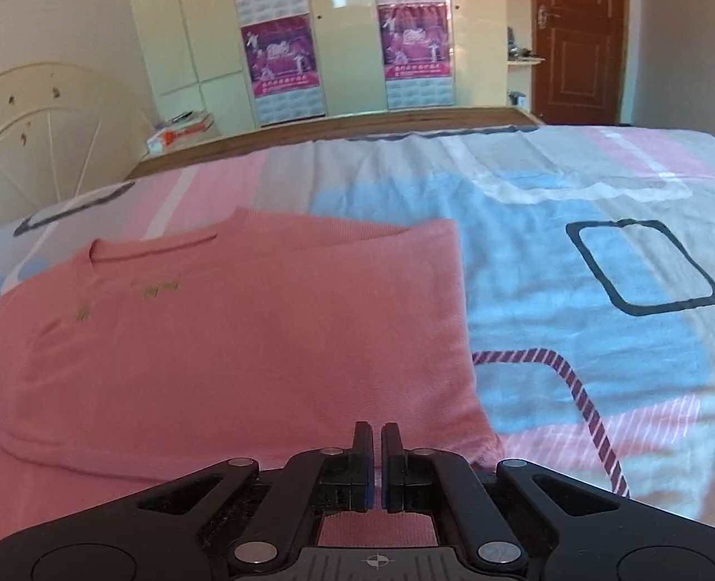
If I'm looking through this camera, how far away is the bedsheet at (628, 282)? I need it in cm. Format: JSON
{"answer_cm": 24.5}

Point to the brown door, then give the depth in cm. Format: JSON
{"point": [578, 33], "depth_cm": 223.3}

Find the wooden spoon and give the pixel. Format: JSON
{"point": null}

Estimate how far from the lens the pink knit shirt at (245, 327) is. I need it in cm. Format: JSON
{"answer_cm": 25.7}

